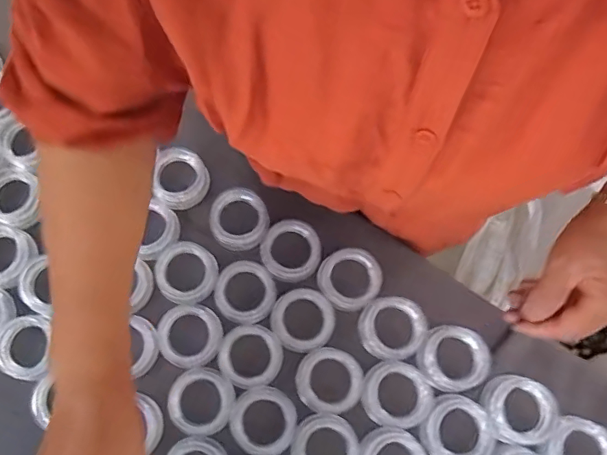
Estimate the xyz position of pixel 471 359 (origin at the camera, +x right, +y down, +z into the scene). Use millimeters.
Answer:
(178, 143, 541)

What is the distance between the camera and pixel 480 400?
0.528 m

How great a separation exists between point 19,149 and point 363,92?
0.478m

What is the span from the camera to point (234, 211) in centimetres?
59.1

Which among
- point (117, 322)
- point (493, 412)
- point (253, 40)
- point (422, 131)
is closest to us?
point (253, 40)

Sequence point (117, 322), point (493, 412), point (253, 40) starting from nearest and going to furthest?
point (253, 40)
point (117, 322)
point (493, 412)

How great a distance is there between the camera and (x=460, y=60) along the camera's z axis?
240 millimetres

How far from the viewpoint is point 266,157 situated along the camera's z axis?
0.336m

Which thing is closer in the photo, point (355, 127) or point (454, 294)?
point (355, 127)

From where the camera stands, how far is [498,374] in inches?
21.22

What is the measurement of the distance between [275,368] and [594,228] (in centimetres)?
31.8

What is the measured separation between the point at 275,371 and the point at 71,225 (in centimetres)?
28.8

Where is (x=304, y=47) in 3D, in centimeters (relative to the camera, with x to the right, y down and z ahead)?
(0.0, -9.0, 24.9)

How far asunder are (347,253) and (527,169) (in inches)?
10.75

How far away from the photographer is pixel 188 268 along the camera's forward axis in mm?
548

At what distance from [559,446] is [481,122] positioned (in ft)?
1.336

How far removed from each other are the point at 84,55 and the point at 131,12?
0.040 meters

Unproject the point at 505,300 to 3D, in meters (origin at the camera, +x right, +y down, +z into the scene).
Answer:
(0.400, 0.147, 1.020)

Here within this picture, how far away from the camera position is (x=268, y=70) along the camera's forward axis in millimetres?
263

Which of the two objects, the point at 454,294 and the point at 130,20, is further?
the point at 454,294

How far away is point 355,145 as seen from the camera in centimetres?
30.2

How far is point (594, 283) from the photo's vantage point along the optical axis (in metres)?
0.375

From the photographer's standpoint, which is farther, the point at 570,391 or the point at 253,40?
the point at 570,391
